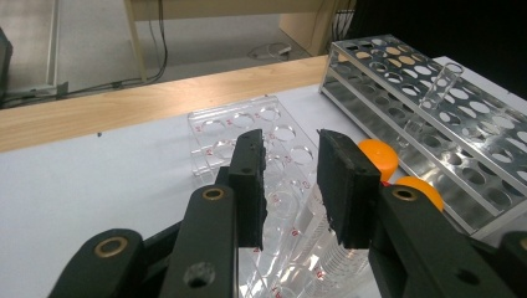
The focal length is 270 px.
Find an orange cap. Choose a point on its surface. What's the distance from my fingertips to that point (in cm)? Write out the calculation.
Where the fingertips would meet: pixel (287, 153), depth ≈ 11.2 cm
Orange cap: pixel (378, 150), depth ≈ 12.8 cm
Forward = object depth - fingertip depth = 12.8 - 11.2 = 1.6 cm
Right of the fingertips ≈ 4.5 cm
Down from the fingertips ≈ -0.1 cm
Straight-line distance = sqrt(forward^2 + right^2 + down^2) = sqrt(1.6^2 + 4.5^2 + (-0.1)^2) = 4.8 cm
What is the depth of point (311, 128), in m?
0.322
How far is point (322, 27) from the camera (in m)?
1.715
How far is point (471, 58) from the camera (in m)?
1.005
